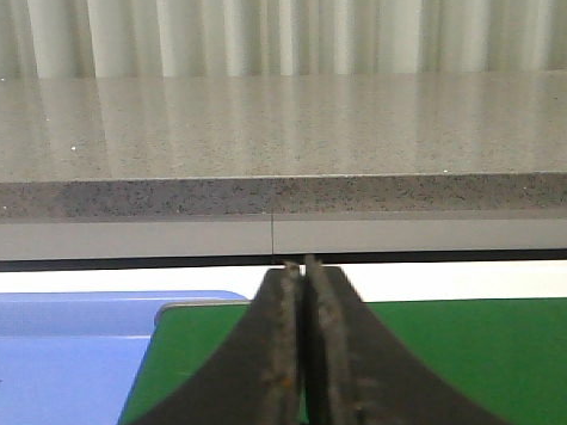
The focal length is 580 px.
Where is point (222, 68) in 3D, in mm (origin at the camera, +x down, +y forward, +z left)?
(-272, 1096, 115)

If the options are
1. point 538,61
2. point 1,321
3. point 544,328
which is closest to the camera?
point 544,328

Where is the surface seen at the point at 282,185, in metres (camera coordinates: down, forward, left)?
(-0.026, 0.570, 0.001)

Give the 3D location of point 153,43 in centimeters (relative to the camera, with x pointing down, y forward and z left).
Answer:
(-31.8, 109.4, 24.5)

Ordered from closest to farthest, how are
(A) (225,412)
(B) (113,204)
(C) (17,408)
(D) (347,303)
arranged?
1. (A) (225,412)
2. (D) (347,303)
3. (C) (17,408)
4. (B) (113,204)

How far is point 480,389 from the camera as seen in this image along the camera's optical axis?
315 millimetres

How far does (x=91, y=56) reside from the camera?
1.124m

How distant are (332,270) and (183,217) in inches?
19.31

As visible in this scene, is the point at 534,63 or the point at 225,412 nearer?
the point at 225,412

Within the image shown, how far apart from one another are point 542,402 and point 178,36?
3.084 feet

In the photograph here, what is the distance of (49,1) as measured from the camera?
1070 mm

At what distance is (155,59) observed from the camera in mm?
1106

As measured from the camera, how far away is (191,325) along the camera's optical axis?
37.7 cm

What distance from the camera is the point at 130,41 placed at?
3.581ft

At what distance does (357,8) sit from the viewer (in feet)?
3.360

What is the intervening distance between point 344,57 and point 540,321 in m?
0.768

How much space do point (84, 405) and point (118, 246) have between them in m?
0.219

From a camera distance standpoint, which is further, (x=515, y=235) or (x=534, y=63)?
(x=534, y=63)

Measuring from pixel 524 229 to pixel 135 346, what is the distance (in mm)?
389

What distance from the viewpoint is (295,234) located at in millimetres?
600

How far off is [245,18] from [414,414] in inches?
41.69

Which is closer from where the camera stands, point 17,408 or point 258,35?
point 17,408

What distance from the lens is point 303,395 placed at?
4.09 inches
